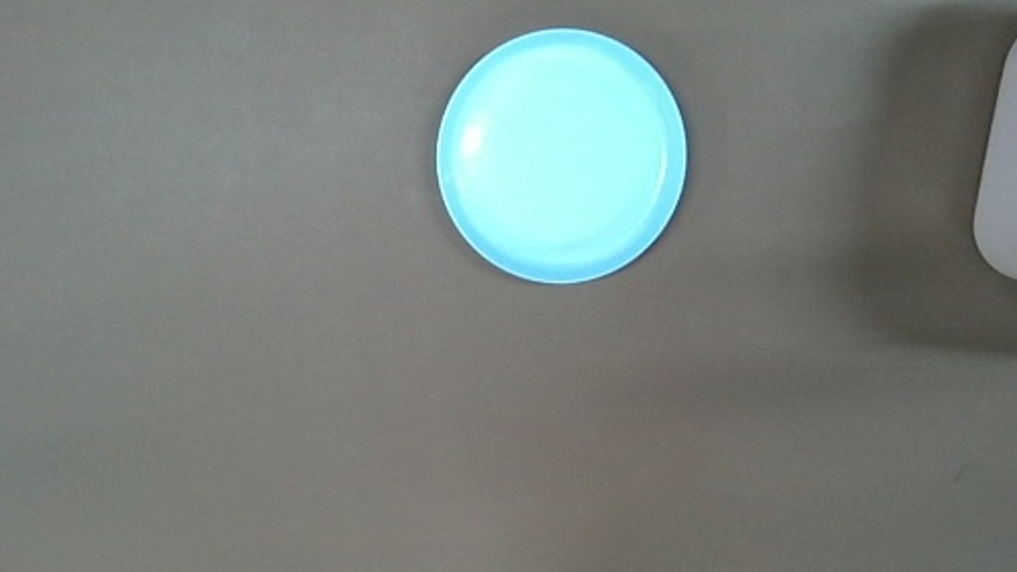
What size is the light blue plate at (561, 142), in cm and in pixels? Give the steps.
True size ≈ 18.5 cm
Edge pixels: (562, 29), (562, 281)
Apparent size = 281 - 29 = 252 px
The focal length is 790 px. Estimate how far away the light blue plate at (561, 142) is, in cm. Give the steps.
Distance = focal length · true size / apparent size = 790 · 18.5 / 252 = 58.0 cm
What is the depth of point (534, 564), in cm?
67.1
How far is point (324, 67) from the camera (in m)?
0.595
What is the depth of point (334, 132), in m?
0.604
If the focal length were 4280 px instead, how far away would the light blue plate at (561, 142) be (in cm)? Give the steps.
Distance = focal length · true size / apparent size = 4280 · 18.5 / 252 = 314.2 cm
